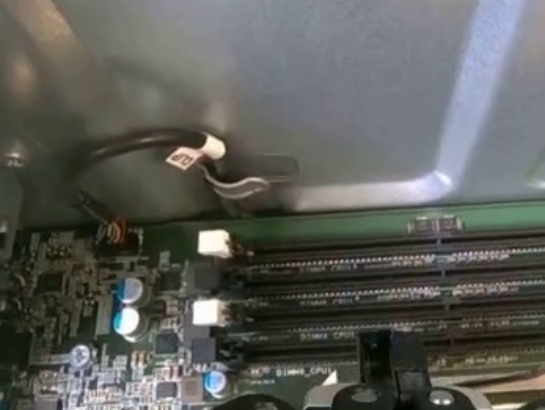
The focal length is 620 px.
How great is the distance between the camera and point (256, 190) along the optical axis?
18.8 cm

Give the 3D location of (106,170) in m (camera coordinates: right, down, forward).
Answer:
(-0.043, -0.009, 0.165)

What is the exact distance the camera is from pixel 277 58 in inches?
5.14

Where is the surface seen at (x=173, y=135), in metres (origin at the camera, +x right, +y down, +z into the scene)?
(-0.024, -0.017, 0.154)

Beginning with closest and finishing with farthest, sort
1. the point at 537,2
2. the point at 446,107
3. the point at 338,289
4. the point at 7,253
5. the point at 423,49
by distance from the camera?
the point at 537,2, the point at 423,49, the point at 446,107, the point at 7,253, the point at 338,289

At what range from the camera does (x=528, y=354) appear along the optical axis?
17.7 centimetres

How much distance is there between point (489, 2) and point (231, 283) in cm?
10.7

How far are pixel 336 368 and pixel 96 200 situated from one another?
84 millimetres

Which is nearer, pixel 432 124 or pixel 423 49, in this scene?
pixel 423 49

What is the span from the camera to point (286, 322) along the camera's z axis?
0.618 ft

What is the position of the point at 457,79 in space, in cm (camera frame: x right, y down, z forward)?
(4.2, -2.9, 13.7)

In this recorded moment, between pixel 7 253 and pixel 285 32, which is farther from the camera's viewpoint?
pixel 7 253

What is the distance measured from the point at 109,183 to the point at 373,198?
79mm

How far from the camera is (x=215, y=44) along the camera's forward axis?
12.6 cm

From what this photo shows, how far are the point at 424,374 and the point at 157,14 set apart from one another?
0.299 feet

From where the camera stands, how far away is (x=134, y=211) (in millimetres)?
194

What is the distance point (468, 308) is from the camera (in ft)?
0.600

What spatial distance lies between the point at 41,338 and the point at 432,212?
0.414ft

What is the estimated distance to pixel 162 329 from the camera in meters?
0.194

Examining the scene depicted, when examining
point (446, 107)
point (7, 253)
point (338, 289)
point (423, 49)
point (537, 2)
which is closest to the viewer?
point (537, 2)

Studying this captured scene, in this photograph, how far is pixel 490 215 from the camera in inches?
7.55

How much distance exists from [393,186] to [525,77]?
6.7cm

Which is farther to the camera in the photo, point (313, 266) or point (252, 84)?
point (313, 266)
